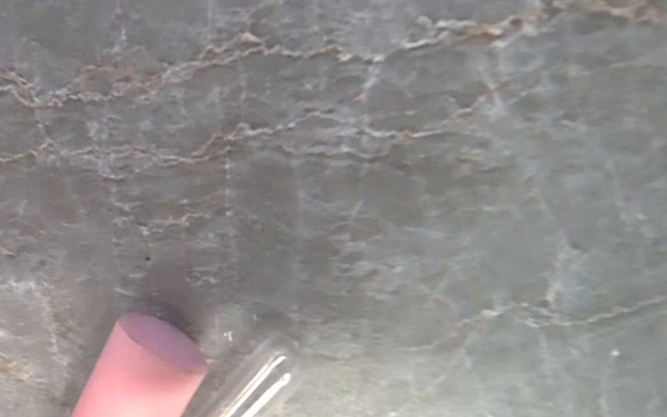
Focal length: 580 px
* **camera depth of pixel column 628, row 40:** 154 mm.
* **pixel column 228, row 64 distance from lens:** 145 mm.
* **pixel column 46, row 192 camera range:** 142 mm.
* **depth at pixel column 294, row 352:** 151 mm.
